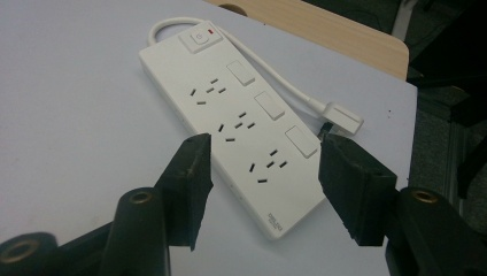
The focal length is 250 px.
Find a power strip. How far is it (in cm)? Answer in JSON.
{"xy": [241, 121], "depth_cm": 22.2}
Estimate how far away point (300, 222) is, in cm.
21.6
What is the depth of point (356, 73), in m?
0.290
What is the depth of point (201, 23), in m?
0.261
